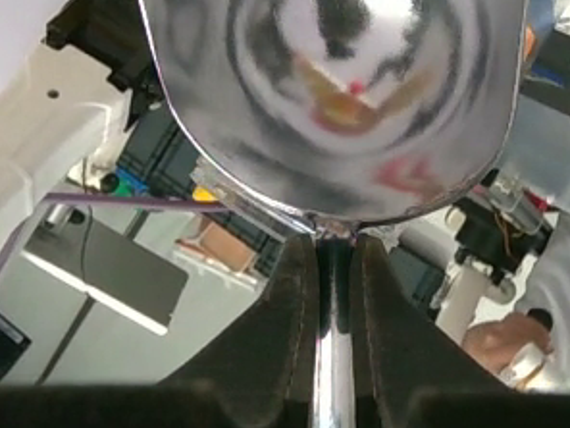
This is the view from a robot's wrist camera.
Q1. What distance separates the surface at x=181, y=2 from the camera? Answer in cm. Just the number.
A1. 11.0

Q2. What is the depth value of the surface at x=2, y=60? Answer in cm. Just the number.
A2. 81.3

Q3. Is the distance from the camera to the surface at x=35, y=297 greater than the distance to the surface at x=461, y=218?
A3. yes

